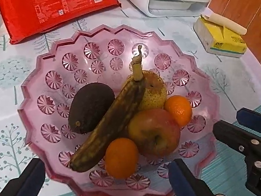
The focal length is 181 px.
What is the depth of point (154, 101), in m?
0.238
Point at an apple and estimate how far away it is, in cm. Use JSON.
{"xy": [154, 133], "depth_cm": 20.2}
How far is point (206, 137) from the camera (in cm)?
21.6
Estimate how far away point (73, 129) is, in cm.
22.8
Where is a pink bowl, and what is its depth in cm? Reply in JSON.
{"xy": [46, 136], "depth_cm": 21.0}
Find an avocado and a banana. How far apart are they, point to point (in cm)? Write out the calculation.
Avocado: pixel (89, 106), depth ≈ 23.0 cm
Banana: pixel (112, 122), depth ≈ 21.8 cm
Gap in the image plane ≈ 3.4 cm
Depth gap = 23.0 - 21.8 = 1.2 cm
Straight-line distance = √(gap in the image plane² + depth gap²) = √(3.4² + 1.2²) = 3.6 cm
